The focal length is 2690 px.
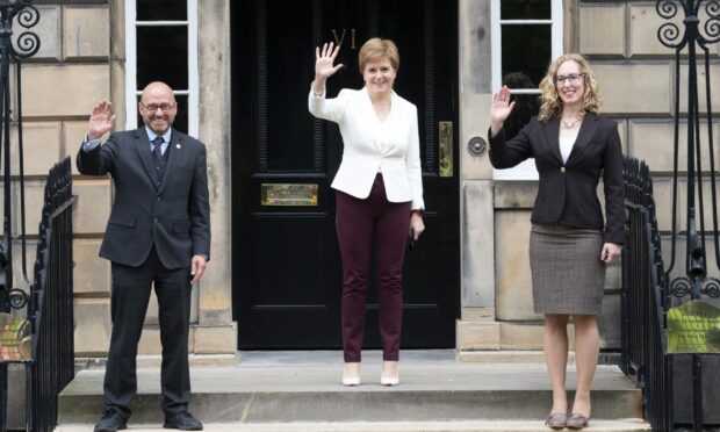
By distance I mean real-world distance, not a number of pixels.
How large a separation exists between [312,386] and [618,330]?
115 inches

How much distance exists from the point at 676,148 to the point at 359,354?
2318 mm

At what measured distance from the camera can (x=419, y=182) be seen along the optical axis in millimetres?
15366

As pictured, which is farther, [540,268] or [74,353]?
[74,353]

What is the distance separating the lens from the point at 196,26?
17.8 meters

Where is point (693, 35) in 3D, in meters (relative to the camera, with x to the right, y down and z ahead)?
(1.89, -1.02, 15.23)

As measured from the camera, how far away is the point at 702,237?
16190 millimetres

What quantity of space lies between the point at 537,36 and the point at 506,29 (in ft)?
0.68

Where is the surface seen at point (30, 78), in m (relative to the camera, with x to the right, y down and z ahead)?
(-2.15, -0.90, 17.61)

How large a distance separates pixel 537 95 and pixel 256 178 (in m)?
2.03

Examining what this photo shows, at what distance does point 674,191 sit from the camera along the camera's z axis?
16.4 meters

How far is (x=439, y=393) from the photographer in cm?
1520

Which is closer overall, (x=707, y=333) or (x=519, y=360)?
(x=707, y=333)

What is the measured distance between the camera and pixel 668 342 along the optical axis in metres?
14.4

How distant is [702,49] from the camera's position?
17.0 m

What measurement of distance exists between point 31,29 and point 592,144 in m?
4.85

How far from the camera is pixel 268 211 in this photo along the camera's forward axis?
1859cm

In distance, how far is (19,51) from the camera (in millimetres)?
17432

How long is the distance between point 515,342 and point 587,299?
3.57 metres

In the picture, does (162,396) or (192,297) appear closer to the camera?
(162,396)

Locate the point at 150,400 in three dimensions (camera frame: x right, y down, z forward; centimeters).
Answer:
(-117, 103, 1503)
